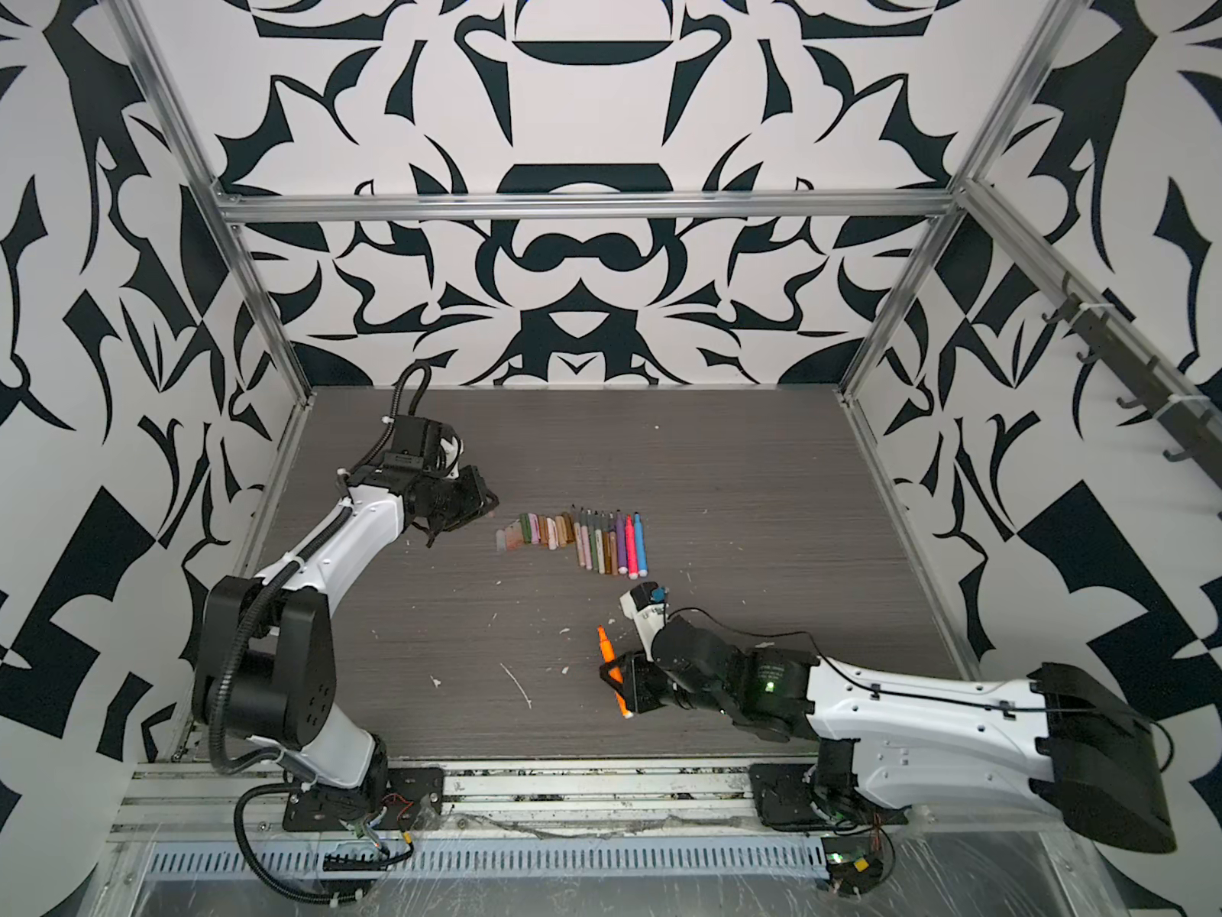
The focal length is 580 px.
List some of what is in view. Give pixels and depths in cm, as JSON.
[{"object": "small green circuit board", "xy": [855, 875], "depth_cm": 70.9}, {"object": "white slotted cable duct", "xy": [266, 859], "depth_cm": 71.3}]
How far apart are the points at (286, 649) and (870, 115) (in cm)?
102.7
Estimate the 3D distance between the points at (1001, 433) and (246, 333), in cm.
127.4
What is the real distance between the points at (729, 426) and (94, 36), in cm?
115.8
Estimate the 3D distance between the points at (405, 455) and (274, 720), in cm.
33.7
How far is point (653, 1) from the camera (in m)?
0.749
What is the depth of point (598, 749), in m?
0.796
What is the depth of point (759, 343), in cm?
119.1
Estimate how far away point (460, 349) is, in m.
1.203
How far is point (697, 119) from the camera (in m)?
0.862
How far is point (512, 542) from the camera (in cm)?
99.0
